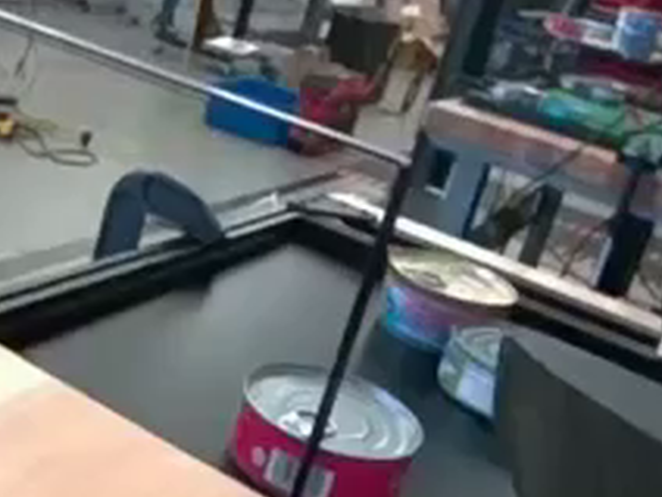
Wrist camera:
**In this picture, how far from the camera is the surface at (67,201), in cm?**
333.8 cm.

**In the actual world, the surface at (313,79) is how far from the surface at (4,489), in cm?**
412.8 cm.

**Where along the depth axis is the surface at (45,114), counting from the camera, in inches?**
164.9 in.

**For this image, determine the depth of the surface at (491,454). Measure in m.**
0.564 m.

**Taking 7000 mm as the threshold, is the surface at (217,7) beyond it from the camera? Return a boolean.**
False

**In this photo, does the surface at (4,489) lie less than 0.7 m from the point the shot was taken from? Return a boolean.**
True

